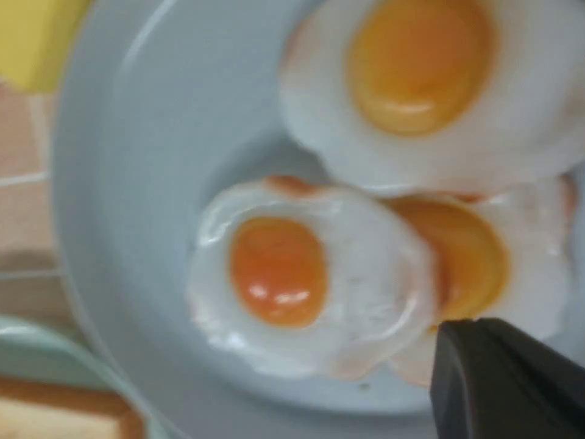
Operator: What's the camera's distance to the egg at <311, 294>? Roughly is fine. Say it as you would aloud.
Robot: One hundred sixty-nine millimetres.
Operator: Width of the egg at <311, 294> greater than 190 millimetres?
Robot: No.
